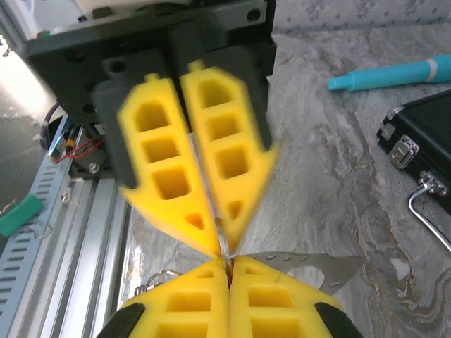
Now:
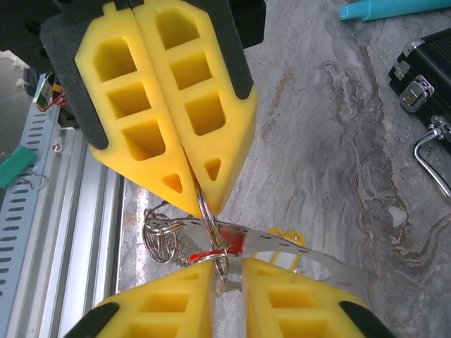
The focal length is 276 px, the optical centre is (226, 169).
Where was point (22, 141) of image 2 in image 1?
[31, 191]
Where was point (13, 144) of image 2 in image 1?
[22, 194]
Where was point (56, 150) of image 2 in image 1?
[64, 200]
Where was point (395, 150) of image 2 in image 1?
[391, 203]
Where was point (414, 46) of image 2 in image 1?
[396, 112]
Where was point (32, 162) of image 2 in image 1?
[39, 211]
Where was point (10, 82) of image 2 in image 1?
[28, 137]
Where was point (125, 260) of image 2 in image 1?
hidden
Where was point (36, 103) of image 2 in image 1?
[50, 155]
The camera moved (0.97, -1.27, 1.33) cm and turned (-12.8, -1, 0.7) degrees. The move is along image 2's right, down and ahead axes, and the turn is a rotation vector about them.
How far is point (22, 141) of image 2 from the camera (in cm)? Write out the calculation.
In image 1: (31, 191)
Lens distortion: small
Corrected for the turn = (31, 191) rotated by (12.8, 1, -0.7) degrees = (37, 131)
Disparity in x = 37 - 22 = 15 px
Pixels from centre = 37 - 226 = -189 px
Depth = (focal length * move right - pixels from centre * move ahead) / disparity = (276 * 0.97 - (-189) * 1.33) / 15 = (267.72 - (-251.37)) / 15 = 519.09 / 15 = 34.6 cm
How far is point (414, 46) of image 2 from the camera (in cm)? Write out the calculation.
In image 1: (396, 112)
Lens distortion: small
Corrected for the turn = (396, 112) rotated by (12.8, 1, -0.7) degrees = (415, 40)
Disparity in y = 40 - 46 = -6 px, too small to triangulate
Estimated depth ~ 30.3 cm
